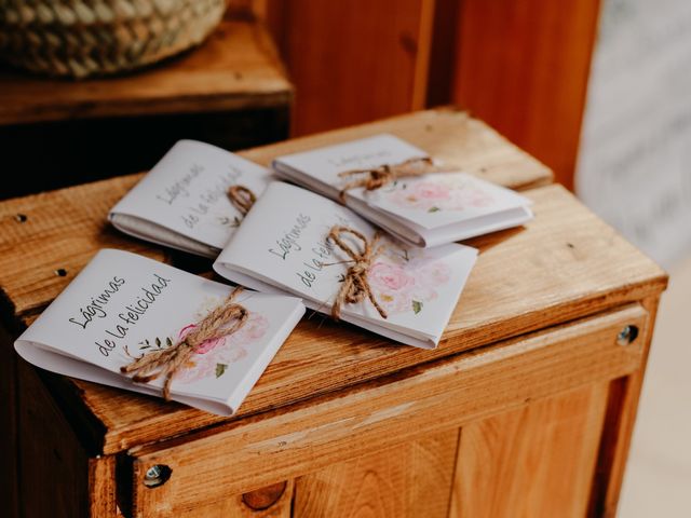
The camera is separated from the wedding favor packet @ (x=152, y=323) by 684 millimeters.
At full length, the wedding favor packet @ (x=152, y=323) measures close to 100 millimeters.
